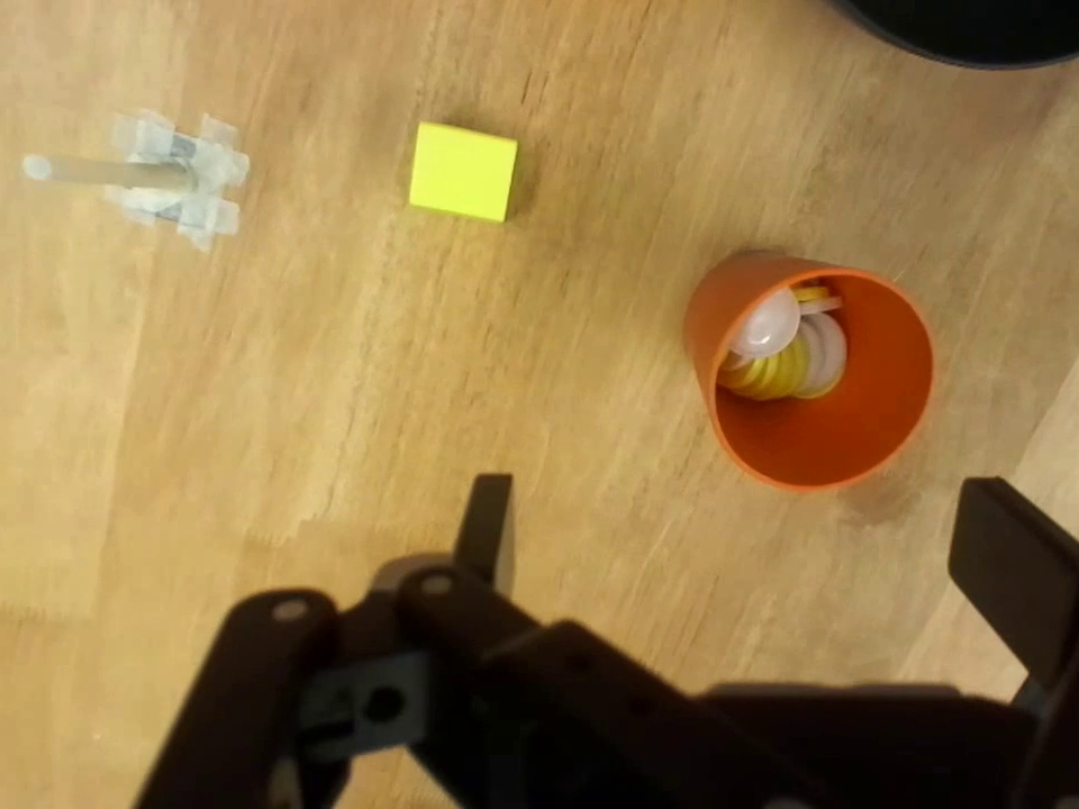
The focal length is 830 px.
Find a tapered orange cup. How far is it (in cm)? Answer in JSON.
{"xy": [810, 445], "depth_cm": 30.3}
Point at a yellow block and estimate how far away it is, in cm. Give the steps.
Location: (461, 183)
Opposite edges: (414, 162), (510, 180)
Span in pixels = √((510 - 414)² + (180 - 162)²) = 98 px
Actual span ≈ 3.4 cm
Distance from the camera = focal length · actual span / span in pixels = 830 · 3.4 / 98 = 28.8 cm
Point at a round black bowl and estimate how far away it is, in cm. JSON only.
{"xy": [995, 35], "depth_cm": 26.7}
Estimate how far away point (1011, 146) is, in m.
0.331
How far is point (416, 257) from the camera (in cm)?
32.5
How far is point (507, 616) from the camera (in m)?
0.109
